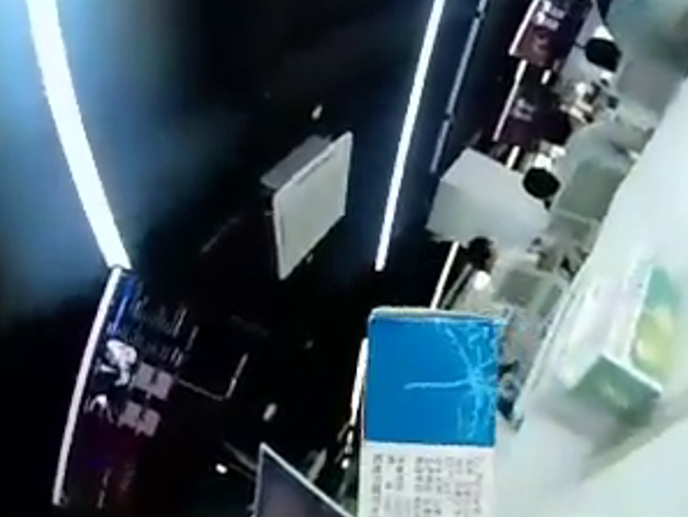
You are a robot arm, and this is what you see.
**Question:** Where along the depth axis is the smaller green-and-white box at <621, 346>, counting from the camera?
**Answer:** approximately 0.3 metres

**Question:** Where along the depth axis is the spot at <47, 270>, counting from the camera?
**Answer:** approximately 2.1 metres

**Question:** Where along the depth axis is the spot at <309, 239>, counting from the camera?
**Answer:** approximately 3.9 metres

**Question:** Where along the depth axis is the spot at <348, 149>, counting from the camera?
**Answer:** approximately 3.8 metres

